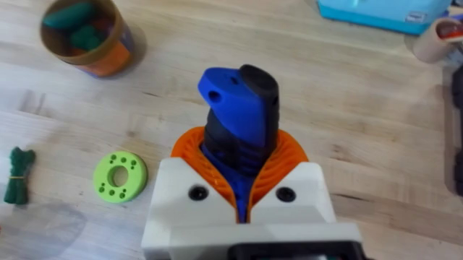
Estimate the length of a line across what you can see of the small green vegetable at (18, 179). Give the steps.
True size ≈ 9.6 cm
Edges: (15, 203), (23, 150)
Size in the image = √((23 - 15)² + (203 - 150)²) = 54 px
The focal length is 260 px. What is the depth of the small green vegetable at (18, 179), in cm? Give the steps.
Distance from the camera = focal length · true size / size in the image = 260 · 9.6 / 54 = 46.2 cm
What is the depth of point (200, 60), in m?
0.548
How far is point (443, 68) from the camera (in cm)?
50.7
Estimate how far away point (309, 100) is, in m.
0.506
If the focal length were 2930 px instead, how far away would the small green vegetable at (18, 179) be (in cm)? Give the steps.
Distance from the camera = focal length · true size / size in the image = 2930 · 9.6 / 54 = 520.9 cm
